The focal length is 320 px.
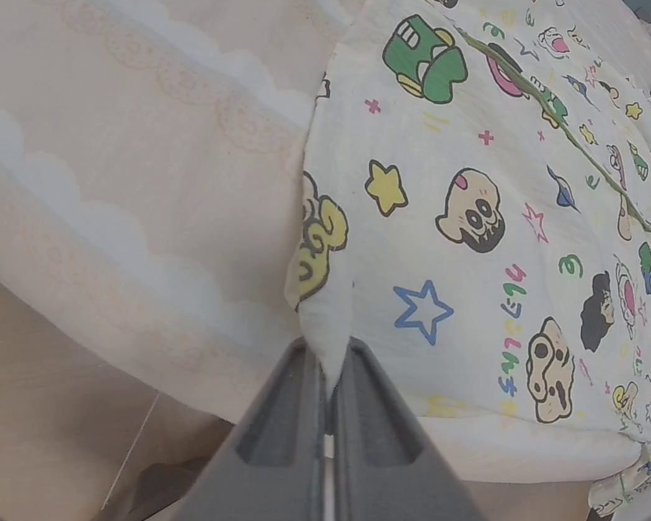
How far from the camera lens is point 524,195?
152 millimetres

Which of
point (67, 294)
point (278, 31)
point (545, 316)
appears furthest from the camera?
point (545, 316)

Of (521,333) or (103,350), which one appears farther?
(521,333)

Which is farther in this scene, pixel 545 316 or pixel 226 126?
pixel 545 316

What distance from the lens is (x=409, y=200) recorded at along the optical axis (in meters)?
0.12

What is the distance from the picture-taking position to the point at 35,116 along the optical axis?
82 millimetres

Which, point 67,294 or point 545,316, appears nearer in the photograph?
point 67,294

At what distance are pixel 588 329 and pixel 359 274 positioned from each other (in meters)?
0.16

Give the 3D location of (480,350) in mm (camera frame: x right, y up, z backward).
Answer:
(60, -38, -122)

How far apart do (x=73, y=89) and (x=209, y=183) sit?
0.07 m

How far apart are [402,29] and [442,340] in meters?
0.14

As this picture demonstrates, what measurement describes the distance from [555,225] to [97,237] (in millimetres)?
214

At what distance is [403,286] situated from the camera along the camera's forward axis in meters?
0.12

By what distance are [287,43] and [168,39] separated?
0.05 m

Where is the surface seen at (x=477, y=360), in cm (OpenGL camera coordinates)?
(5.9, -4.1, -12.1)

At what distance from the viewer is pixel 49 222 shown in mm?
88

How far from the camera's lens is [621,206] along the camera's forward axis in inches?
8.20

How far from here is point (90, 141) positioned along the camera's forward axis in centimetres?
9.0

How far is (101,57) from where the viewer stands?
0.297ft

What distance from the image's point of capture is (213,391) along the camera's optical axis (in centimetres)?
11.3

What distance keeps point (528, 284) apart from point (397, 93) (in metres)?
0.11

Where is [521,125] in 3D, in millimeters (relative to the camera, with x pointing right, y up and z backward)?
(114, 71, -155)

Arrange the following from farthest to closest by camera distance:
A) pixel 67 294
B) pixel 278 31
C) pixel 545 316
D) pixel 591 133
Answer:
pixel 591 133, pixel 545 316, pixel 278 31, pixel 67 294
